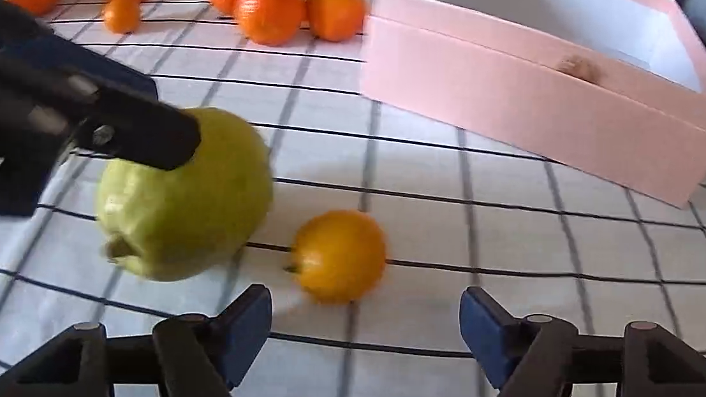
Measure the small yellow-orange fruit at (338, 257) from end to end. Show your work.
True size ≈ 3.3 cm
Opposite edges: (289, 257), (386, 257)
Size in pixels = 386 - 289 = 97 px
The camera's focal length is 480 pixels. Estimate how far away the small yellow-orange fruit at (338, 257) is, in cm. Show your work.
Distance from the camera = focal length × true size / size in pixels = 480 × 3.3 / 97 = 16.3 cm
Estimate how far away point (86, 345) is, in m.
0.070
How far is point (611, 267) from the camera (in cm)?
19.6
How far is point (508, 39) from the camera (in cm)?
21.4
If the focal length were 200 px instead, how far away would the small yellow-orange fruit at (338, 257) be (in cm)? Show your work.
Distance from the camera = focal length × true size / size in pixels = 200 × 3.3 / 97 = 6.8 cm
